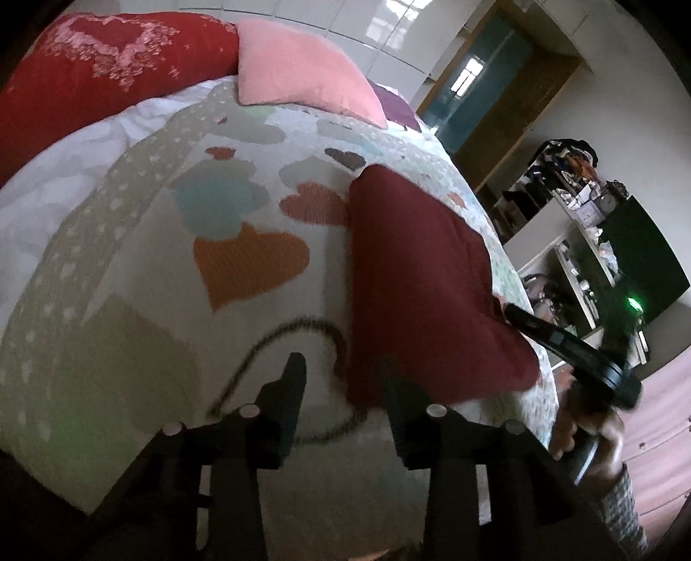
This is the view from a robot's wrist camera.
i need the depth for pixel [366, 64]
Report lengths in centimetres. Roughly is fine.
The camera is 143 cm from pixel [366, 64].
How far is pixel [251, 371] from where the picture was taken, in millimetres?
Its depth is about 178 mm.
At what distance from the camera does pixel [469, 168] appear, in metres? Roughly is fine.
That's 2.44 m.
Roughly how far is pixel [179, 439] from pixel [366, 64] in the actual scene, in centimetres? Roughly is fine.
roughly 222 cm
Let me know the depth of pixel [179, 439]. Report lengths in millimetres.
I'd say 60 mm.
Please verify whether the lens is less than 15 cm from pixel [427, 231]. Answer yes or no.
no
